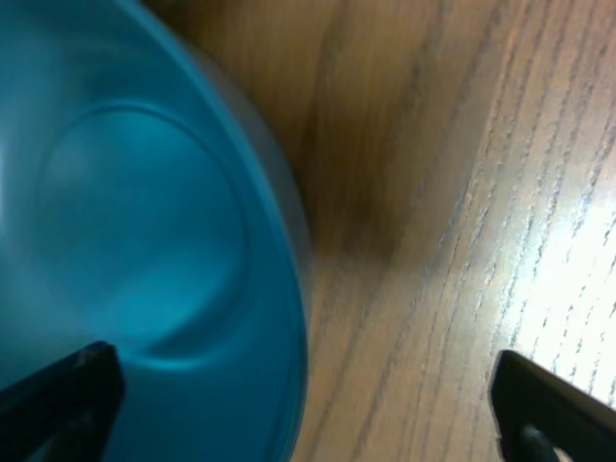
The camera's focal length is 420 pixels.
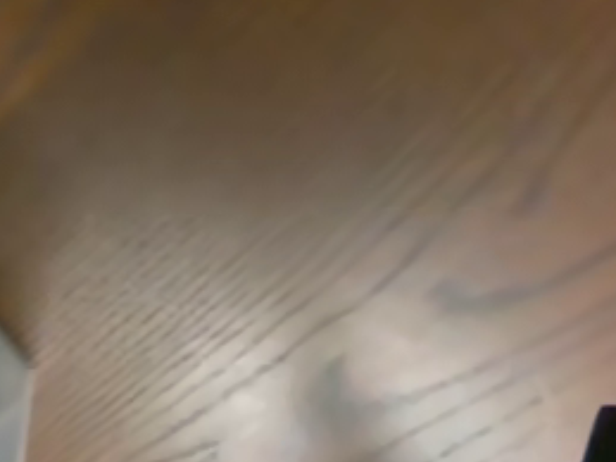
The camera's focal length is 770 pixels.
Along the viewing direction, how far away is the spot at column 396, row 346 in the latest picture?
I'd say 14.3 inches.
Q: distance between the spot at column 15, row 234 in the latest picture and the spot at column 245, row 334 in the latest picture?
Looks like 4.3 inches.
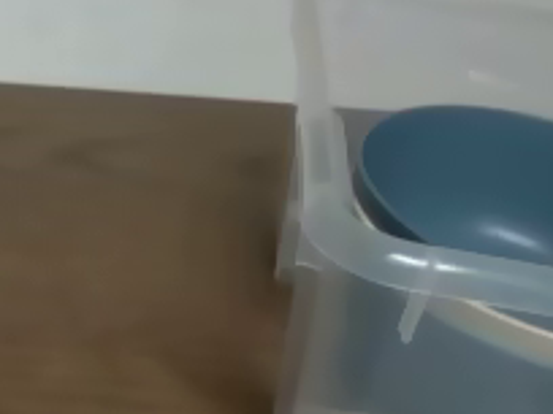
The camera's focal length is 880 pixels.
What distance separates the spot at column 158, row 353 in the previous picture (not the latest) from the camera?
13.6 inches or so.
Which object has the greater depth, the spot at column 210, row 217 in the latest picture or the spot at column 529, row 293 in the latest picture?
It would be the spot at column 210, row 217 in the latest picture.
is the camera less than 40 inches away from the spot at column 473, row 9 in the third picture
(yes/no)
Yes.
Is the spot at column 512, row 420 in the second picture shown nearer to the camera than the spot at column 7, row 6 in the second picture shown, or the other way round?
The spot at column 7, row 6 in the second picture shown is in front.
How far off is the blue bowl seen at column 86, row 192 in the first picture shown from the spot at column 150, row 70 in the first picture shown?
I'd say 2.1 inches.
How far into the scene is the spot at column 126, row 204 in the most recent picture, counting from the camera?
Roughly 19.1 inches.
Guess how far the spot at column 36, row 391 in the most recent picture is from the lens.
Maybe 13.7 inches.
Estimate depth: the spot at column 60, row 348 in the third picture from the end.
Maybe 6.3 inches.
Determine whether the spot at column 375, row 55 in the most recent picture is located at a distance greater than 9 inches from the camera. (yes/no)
Yes.
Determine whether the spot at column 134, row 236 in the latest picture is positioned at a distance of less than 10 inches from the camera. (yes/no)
No.
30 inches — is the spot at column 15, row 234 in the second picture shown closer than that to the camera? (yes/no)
Yes.
